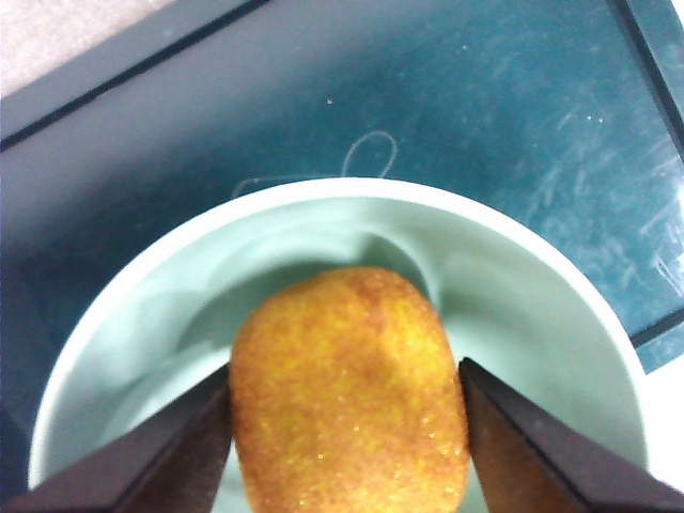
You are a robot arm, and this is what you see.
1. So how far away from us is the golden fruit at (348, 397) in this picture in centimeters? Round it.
About 10 centimetres
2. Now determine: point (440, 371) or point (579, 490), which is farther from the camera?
Point (440, 371)
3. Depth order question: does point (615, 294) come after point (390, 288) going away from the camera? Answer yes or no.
Yes
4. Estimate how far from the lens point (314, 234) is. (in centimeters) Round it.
About 13 centimetres
